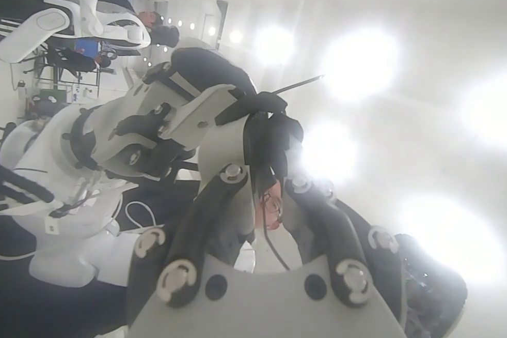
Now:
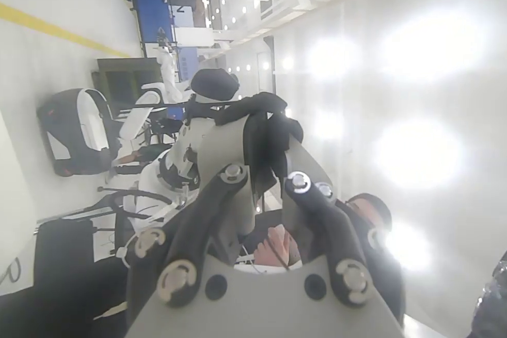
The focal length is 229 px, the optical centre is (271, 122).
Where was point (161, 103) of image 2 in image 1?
[70, 29]
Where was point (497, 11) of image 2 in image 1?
[414, 55]
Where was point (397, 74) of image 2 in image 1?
[330, 81]
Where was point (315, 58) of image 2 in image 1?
[264, 41]
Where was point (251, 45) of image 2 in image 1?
[201, 3]
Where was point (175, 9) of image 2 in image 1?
out of view
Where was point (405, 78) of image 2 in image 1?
[334, 87]
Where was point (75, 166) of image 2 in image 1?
out of view
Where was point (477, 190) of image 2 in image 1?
[359, 192]
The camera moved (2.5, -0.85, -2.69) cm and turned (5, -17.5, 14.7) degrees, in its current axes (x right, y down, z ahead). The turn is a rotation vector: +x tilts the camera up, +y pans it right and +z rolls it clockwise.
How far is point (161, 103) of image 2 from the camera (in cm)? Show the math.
Same point in image 1: (70, 29)
Lens distortion: small
Without the rotation = (70, 29) rotated by (-5, 17.5, -14.7) degrees = (162, 101)
Parallax in y = 101 − 103 = -2 px, too small to triangulate
Estimated depth ≈ 202.8 cm
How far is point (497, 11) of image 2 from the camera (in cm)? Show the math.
Same point in image 1: (414, 55)
Lens distortion: small
Without the rotation = (414, 55) rotated by (-5, 17.5, -14.7) degrees = (502, 9)
Parallax in x = 502 − 497 = 5 px, too small to triangulate
Estimated depth ≈ 295.3 cm
